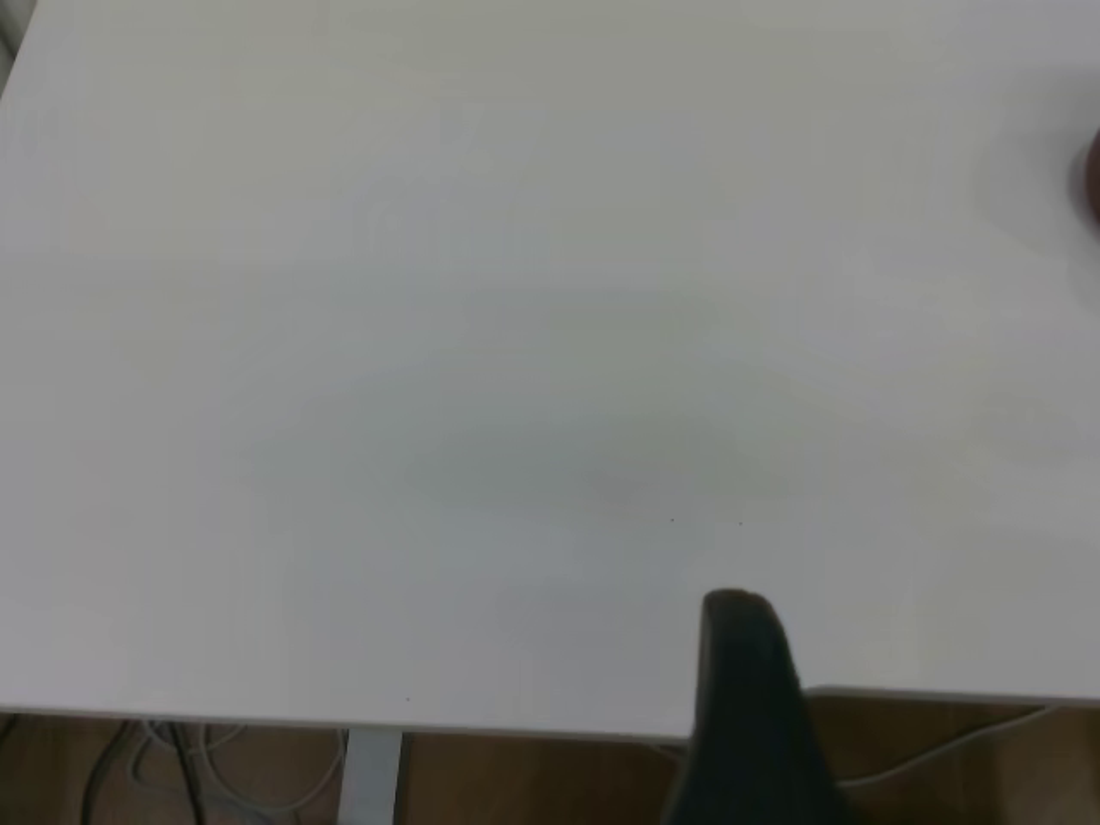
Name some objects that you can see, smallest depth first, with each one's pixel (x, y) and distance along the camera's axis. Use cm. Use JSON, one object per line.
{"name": "black cable", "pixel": [98, 772], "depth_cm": 133.0}
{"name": "black cable", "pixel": [179, 739], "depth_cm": 134.0}

